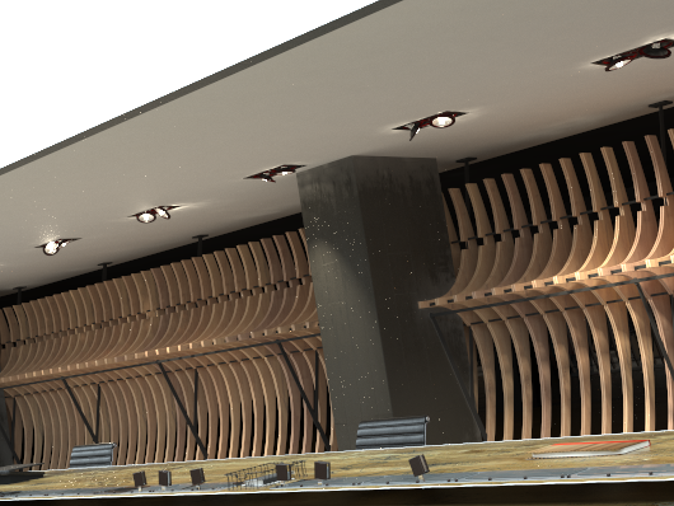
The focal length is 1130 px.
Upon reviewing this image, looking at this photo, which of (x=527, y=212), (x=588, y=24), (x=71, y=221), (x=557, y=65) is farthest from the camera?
(x=527, y=212)

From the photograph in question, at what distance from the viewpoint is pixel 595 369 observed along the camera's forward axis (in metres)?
16.9

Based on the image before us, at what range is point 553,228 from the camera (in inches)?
661

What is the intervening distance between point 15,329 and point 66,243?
4.04 m

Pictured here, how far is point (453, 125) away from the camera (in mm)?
8547

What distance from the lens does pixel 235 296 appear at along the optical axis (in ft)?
39.8

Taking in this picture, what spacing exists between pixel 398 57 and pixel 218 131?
1580mm

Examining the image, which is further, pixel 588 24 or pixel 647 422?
pixel 647 422

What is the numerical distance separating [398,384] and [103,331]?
224 inches

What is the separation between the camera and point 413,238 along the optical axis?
9509mm

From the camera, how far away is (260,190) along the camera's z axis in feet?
33.1

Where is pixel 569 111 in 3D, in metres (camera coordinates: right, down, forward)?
(1.74, -1.06, 8.77)

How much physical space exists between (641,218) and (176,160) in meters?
3.58

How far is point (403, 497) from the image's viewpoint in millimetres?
4116

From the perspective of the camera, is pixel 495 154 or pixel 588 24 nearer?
pixel 588 24

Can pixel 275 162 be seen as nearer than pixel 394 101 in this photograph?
No

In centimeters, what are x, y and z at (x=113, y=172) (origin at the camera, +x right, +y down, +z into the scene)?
(-163, -59, 815)

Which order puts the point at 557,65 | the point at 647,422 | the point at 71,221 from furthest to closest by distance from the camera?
1. the point at 71,221
2. the point at 647,422
3. the point at 557,65

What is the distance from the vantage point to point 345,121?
7.75 meters

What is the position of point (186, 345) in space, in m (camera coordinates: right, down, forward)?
(-1.55, 0.95, 11.50)

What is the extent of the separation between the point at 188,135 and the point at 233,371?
5.03m

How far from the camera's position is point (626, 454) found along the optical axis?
3.81 metres

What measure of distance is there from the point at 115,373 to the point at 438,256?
5.13 meters
